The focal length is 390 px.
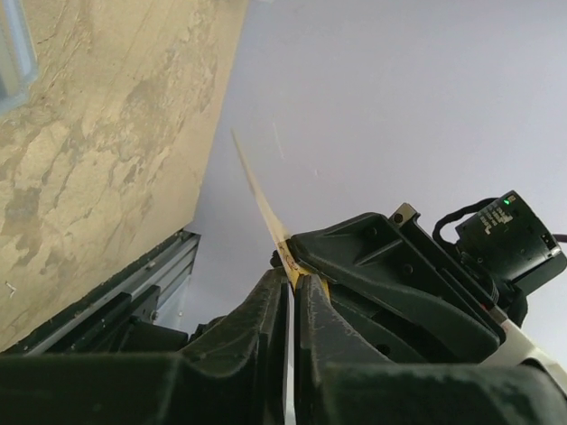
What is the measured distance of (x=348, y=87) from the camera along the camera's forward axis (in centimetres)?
62.1

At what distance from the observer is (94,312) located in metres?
0.343

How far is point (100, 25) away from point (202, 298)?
1.753ft

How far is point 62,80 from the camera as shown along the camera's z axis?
212 mm

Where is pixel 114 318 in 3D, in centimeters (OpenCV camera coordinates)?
(-15.9, 10.0, 38.0)

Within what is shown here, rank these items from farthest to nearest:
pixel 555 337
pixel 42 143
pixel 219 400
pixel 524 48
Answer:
pixel 555 337, pixel 524 48, pixel 42 143, pixel 219 400

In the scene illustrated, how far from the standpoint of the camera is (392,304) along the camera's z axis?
19.0cm

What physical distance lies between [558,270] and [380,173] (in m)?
0.385

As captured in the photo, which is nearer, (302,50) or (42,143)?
(42,143)

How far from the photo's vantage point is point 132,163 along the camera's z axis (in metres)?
0.332

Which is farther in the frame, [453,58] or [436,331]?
[453,58]

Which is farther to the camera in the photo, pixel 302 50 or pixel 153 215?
pixel 302 50

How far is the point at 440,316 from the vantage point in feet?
0.628

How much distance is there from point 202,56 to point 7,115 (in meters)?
0.285

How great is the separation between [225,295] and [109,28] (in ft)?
1.707

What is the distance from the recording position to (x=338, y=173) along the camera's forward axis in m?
0.643

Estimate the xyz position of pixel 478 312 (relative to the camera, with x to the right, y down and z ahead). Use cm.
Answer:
(10.5, 5.4, 20.0)

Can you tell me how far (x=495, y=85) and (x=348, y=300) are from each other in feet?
1.885

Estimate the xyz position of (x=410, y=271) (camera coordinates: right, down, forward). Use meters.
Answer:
(0.068, 0.031, 0.204)

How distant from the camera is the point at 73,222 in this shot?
0.871 feet

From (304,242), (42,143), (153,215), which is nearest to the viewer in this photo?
(304,242)

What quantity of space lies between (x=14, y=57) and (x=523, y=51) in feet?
2.260

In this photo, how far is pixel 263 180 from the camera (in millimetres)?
654
